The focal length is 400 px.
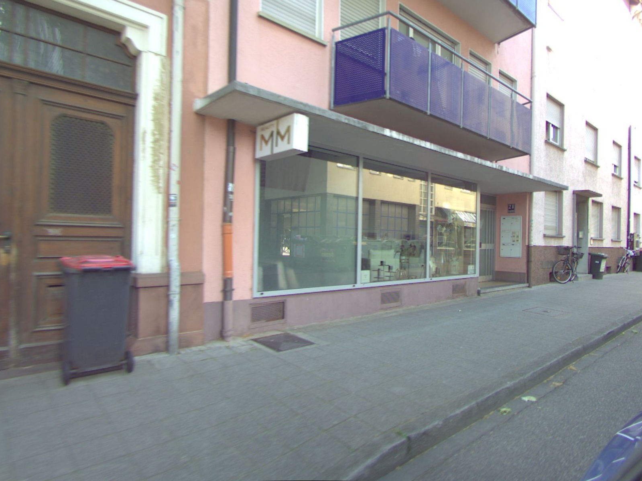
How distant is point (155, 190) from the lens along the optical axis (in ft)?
14.3

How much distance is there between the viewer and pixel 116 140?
4.28m

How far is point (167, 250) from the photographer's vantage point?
447 cm

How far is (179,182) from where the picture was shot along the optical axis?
449 centimetres

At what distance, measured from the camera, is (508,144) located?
840 centimetres

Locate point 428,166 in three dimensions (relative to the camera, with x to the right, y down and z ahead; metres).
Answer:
(2.11, -1.39, 7.89)

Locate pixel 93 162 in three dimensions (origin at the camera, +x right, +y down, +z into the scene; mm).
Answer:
(-2420, -799, 4160)

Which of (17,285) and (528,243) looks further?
(528,243)

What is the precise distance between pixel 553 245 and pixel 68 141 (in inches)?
509

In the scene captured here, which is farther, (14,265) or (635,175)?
(635,175)

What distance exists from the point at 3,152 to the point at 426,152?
223 inches

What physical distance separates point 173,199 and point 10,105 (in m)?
1.67

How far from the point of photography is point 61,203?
13.0ft

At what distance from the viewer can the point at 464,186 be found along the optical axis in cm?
1073

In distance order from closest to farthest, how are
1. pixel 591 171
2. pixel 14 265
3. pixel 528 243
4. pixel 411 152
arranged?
pixel 14 265 → pixel 411 152 → pixel 528 243 → pixel 591 171

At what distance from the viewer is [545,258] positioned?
12.1 m

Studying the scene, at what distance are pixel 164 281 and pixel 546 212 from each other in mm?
11981

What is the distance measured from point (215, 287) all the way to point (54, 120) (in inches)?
94.3

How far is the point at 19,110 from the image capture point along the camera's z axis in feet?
12.1

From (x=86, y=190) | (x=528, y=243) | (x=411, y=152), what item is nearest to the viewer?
(x=86, y=190)

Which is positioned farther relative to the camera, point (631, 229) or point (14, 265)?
point (631, 229)

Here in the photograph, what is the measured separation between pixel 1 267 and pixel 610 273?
19321 mm

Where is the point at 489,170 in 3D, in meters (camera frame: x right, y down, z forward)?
(3.50, -1.40, 8.39)
